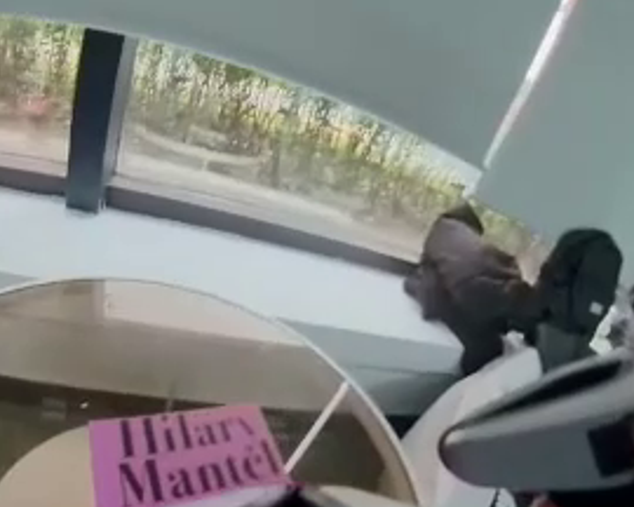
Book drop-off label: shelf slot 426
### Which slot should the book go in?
Shelf slot 426

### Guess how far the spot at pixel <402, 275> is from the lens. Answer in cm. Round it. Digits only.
103

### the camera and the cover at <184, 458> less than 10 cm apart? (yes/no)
no

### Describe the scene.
A round glass-topped table stands beside a white window ledge, with a pink book on it. Dark items, including what looks like a jacket and a backpack, are piled at the far end of the ledge. Pale blinds partly cover the windows, and plants are visible outside.

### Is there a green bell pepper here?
No, there is no green bell pepper in view.

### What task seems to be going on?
The gripper seems to be handling or approaching a pink book on the glass table, though the exact task isn't clear.

